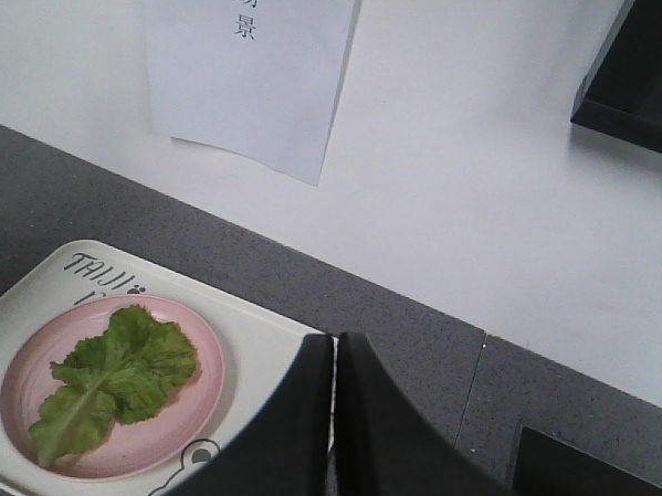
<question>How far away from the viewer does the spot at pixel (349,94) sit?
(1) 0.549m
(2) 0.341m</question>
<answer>1</answer>
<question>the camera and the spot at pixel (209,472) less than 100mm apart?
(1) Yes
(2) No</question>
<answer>1</answer>
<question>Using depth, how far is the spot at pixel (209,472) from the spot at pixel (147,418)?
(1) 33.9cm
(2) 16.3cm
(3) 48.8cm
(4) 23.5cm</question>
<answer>3</answer>
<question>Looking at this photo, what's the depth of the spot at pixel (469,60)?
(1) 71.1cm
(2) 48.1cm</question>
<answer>2</answer>
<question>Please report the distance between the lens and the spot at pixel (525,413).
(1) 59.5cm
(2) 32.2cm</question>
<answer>1</answer>
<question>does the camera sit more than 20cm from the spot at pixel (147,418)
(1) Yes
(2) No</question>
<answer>1</answer>
